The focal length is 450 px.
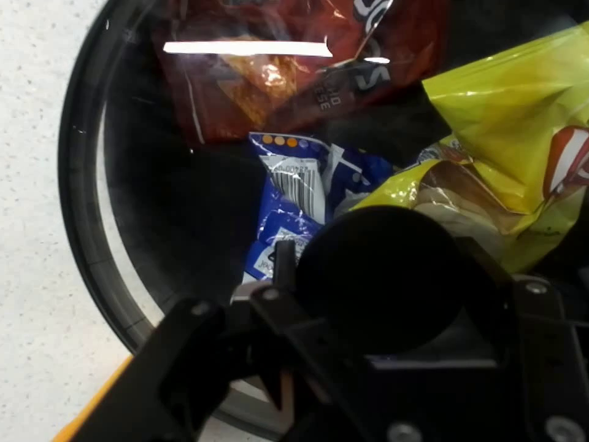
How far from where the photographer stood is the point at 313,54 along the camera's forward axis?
20.8cm

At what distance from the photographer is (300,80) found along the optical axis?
0.214 meters

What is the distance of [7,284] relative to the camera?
321mm

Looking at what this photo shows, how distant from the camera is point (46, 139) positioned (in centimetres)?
28.0

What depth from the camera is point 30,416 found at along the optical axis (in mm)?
365

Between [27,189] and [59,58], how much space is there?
0.089 metres

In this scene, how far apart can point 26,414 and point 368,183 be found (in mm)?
334

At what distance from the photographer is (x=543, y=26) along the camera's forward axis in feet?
0.759

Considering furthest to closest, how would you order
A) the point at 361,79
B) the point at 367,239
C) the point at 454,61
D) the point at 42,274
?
the point at 42,274 → the point at 454,61 → the point at 361,79 → the point at 367,239

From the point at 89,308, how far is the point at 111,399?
26.6 cm

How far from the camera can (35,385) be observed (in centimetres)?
35.3

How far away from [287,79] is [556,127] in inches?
4.75

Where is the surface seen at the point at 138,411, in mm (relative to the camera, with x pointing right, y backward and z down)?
(-28, -82, 35)

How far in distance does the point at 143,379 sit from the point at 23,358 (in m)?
0.318

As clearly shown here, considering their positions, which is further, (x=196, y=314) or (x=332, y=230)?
(x=332, y=230)

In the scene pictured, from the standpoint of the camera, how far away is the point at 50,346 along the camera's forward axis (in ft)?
1.110

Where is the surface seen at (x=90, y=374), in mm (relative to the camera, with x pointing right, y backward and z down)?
(-157, -345, 118)

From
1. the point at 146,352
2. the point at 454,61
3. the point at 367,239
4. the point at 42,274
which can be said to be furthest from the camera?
the point at 42,274

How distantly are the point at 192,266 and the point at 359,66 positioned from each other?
160 mm

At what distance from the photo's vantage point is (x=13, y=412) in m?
0.365

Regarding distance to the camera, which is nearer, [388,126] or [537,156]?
[537,156]

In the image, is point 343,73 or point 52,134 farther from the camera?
point 52,134

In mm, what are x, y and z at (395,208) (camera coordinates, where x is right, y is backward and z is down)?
(34, -149, -4)
